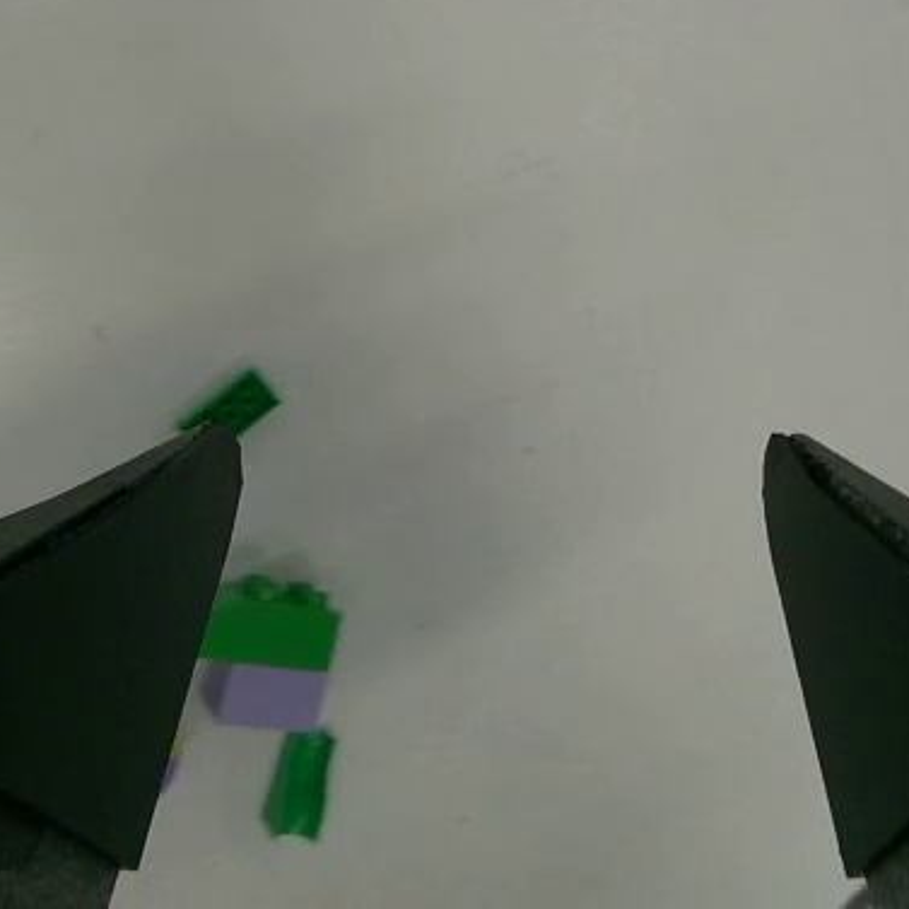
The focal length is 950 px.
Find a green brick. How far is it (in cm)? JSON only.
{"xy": [276, 625], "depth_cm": 29.7}
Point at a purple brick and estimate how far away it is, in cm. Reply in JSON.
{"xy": [247, 693], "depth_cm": 29.2}
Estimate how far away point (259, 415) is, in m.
0.319
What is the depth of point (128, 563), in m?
0.110
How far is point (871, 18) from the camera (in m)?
0.491
